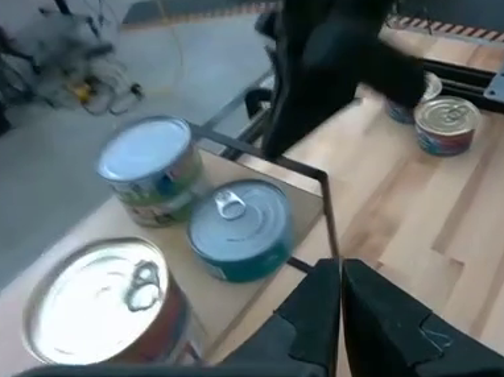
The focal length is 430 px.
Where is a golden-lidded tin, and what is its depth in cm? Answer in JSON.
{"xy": [107, 306], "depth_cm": 24.3}
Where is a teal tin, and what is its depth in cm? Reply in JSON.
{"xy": [242, 228], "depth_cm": 33.7}
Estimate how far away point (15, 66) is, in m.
2.865
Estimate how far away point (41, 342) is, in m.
0.232
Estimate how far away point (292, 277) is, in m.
0.506
